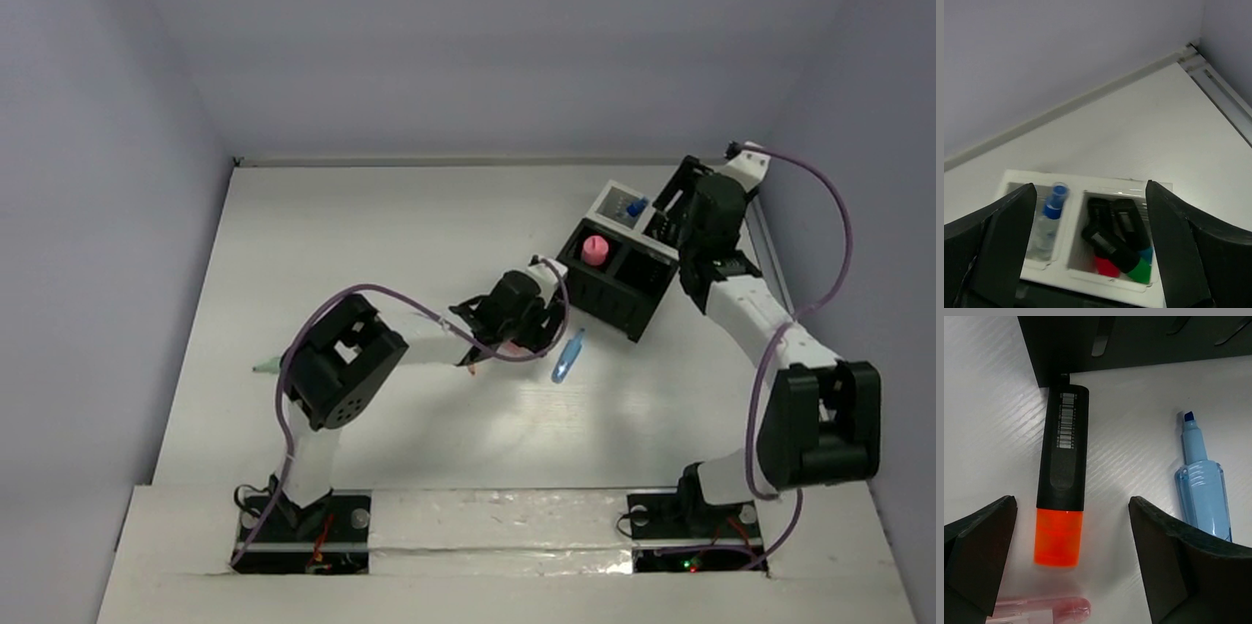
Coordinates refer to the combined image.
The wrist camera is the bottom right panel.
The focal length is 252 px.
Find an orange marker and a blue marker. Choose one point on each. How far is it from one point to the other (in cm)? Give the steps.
Orange marker: at (1062, 481), depth ≈ 13.9 cm
Blue marker: at (1202, 489), depth ≈ 15.1 cm
Difference in the image plane ≈ 8.4 cm
Depth difference = 15.1 - 13.9 = 1.2 cm
Straight-line distance = sqrt(difference in the image plane^2 + depth difference^2) = sqrt(8.4^2 + 1.2^2) = 8.5 cm
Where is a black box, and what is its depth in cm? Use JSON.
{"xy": [1142, 342], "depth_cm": 11.4}
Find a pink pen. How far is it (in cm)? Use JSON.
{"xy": [1046, 609], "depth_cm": 15.3}
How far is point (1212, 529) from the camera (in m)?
0.151
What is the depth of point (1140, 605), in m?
0.157
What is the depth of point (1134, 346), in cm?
11.8
